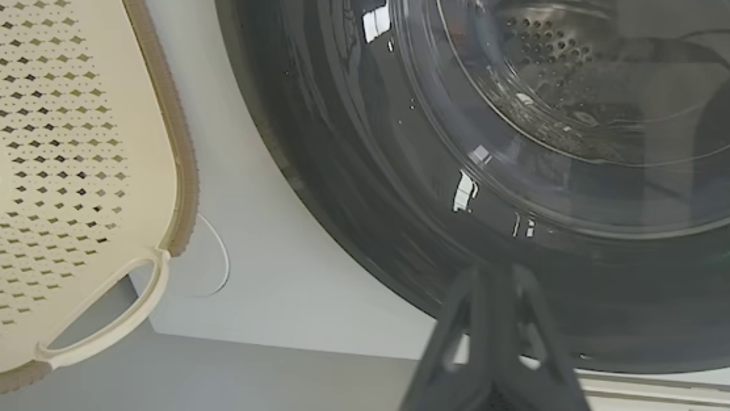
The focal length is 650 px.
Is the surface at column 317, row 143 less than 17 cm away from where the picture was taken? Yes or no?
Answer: no
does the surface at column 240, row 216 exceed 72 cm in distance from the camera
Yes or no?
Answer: no
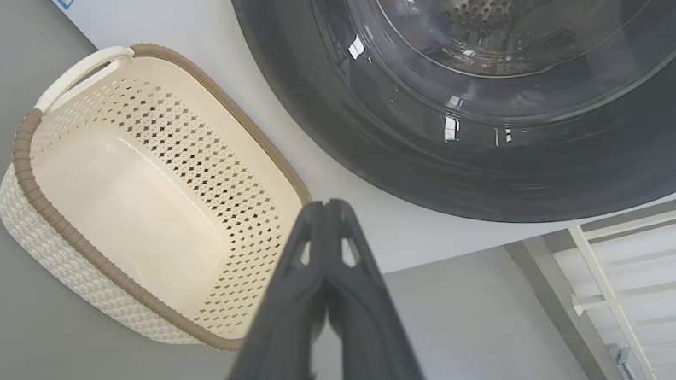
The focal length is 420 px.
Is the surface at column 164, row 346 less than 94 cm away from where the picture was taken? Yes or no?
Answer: yes
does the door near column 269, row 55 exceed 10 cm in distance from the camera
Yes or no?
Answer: yes
